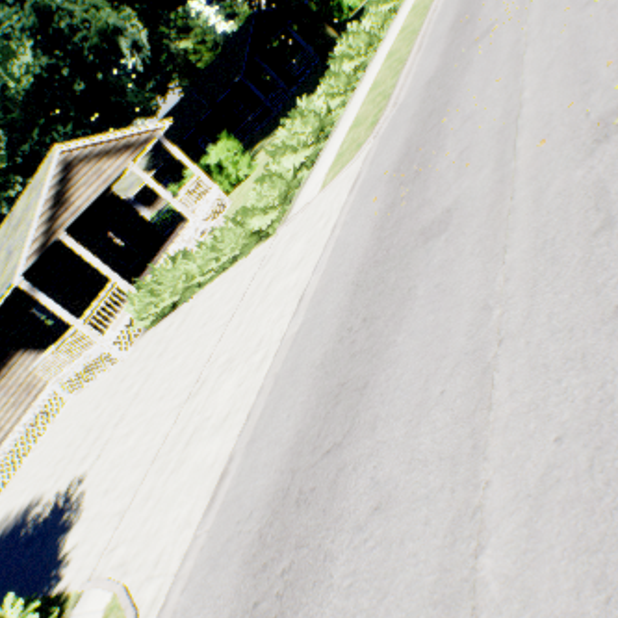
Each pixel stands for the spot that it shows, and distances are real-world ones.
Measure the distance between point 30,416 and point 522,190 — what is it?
21.6 meters

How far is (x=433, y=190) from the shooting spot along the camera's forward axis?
33.1 feet

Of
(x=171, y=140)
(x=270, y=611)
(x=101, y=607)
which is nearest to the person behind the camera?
(x=270, y=611)

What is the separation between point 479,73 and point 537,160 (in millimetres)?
5421

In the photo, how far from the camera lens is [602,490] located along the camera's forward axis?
163 inches

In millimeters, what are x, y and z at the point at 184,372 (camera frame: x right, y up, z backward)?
(-2982, -1490, -14429)

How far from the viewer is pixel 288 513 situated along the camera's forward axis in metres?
6.93

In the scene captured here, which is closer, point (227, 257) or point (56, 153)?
point (227, 257)

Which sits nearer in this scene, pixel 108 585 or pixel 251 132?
pixel 108 585

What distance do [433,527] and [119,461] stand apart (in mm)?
10109

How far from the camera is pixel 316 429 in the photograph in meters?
7.70

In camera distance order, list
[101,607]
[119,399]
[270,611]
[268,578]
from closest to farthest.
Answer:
1. [270,611]
2. [268,578]
3. [101,607]
4. [119,399]

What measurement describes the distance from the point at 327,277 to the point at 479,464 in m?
6.41

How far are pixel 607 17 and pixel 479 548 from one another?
28.8ft

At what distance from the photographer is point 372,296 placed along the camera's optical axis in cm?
912

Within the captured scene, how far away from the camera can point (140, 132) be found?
82.7 feet

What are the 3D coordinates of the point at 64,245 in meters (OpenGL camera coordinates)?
(-11.11, 2.92, -27.03)

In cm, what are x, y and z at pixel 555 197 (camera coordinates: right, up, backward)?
(296, 134, -702)

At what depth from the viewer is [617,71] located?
25.9ft

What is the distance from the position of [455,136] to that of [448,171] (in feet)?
4.22

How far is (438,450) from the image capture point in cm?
568

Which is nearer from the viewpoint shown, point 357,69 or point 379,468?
point 379,468

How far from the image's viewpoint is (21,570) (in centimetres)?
1368
